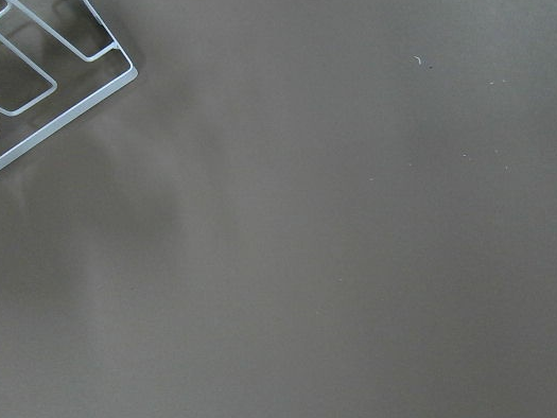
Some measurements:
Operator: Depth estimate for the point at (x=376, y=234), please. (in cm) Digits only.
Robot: 37.5
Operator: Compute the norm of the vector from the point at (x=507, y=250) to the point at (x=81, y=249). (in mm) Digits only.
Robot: 323
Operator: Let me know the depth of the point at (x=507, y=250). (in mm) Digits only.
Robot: 373
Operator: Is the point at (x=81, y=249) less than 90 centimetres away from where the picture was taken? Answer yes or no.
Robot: yes
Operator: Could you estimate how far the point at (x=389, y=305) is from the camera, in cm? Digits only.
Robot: 36.9
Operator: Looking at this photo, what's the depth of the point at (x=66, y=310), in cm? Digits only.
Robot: 37.1
